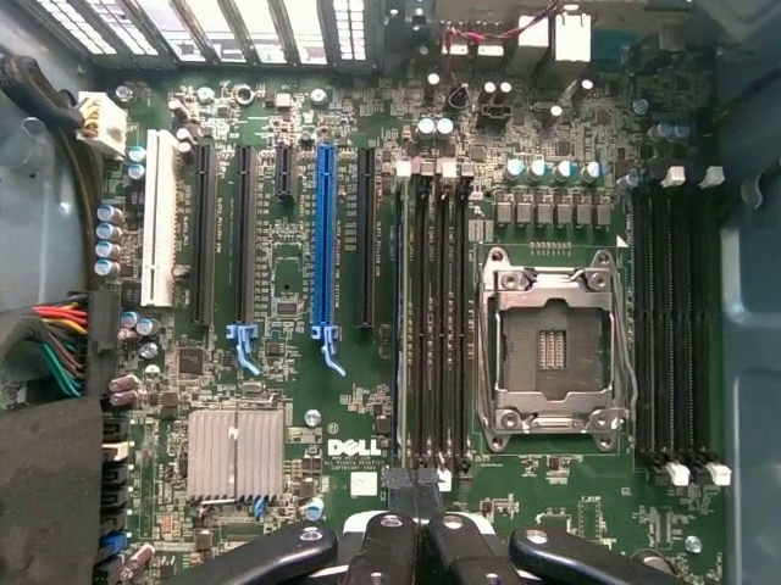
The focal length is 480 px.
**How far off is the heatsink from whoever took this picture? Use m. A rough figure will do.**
0.23

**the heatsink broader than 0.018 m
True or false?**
True.

